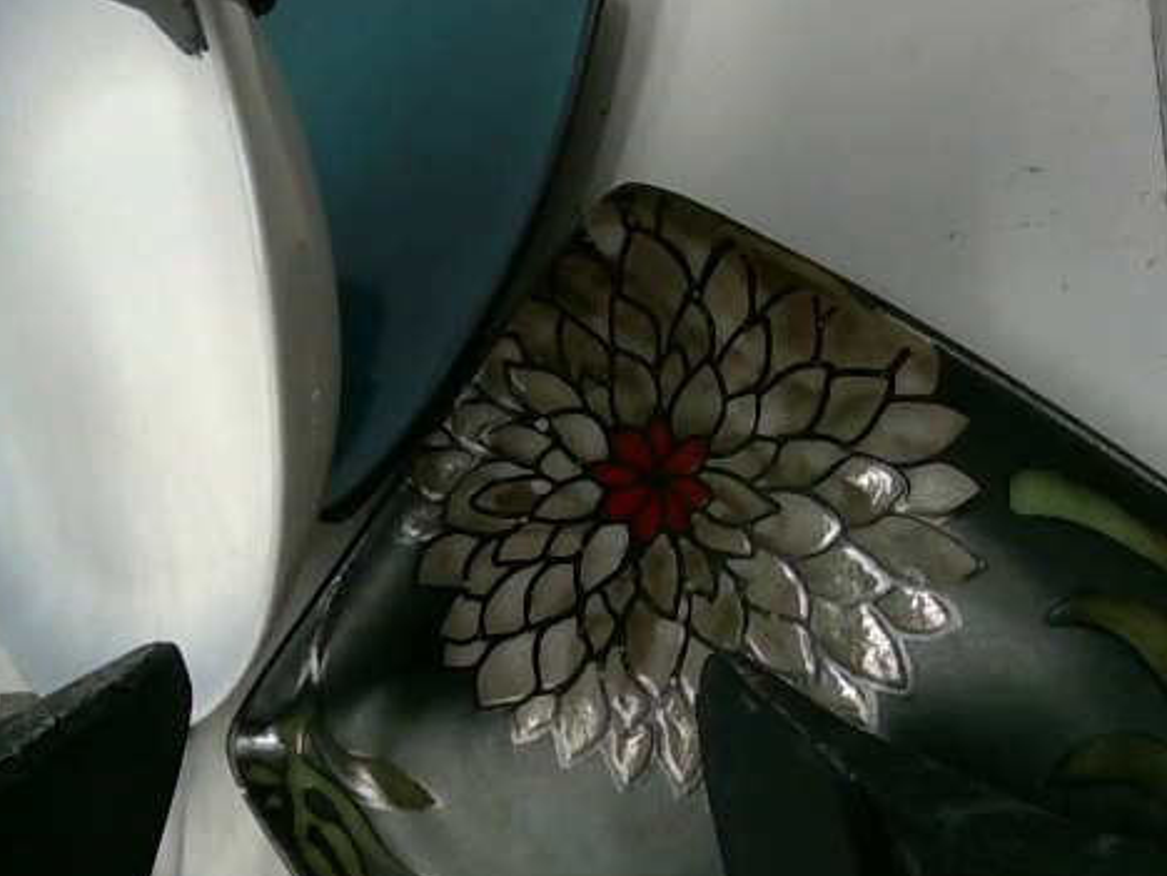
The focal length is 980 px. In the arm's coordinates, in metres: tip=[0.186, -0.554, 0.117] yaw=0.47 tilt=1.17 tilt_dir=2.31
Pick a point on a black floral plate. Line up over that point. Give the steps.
Black floral plate: at (709, 455)
Where the gripper would land: (665, 707)
Error right in the picture ~ 0.015 m
Error up in the picture ~ 0.056 m
Picture right, in the arm's axes = (cos(yaw), sin(yaw)) = (cos(0.47), sin(0.47)) = (0.892, 0.453)
Picture up, in the arm's axes = (-sin(yaw), cos(yaw)) = (-0.453, 0.892)
Move = error right * picture right + error up * picture up = 0.015 * (0.892, 0.453) + 0.056 * (-0.453, 0.892) = (-0.012, 0.057) m
Target = tip + move = (0.186, -0.554) + (-0.012, 0.057) = (0.174, -0.497) m
Distance to move = sqrt((-0.012)**2 + 0.057**2) = 0.058 m
Lined up before moving (within 0.02 m)? 0.058 >= 0.02, so no
